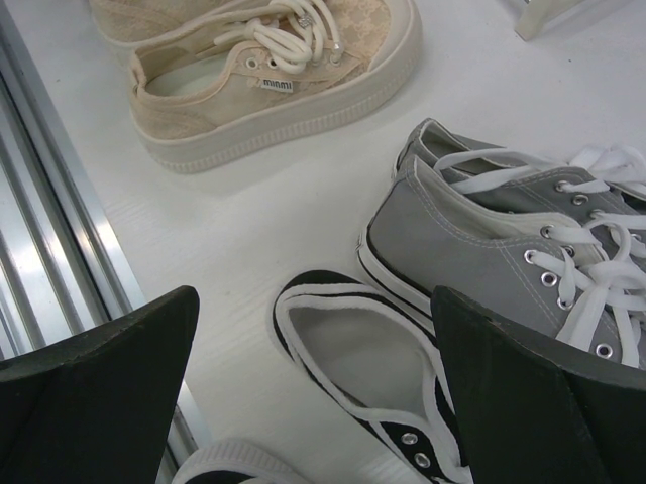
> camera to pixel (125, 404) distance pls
9.5 centimeters.
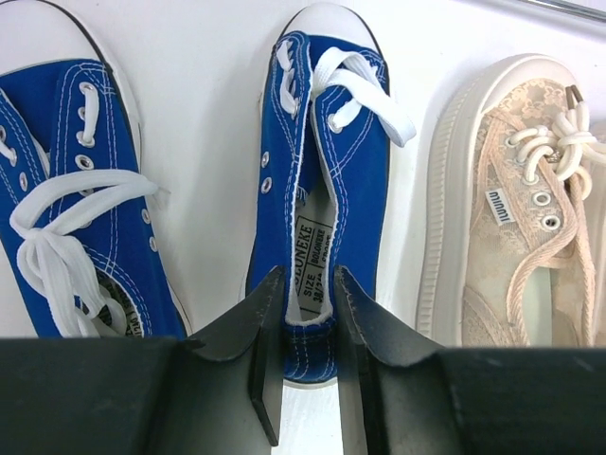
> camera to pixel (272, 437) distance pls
8.8 centimeters.
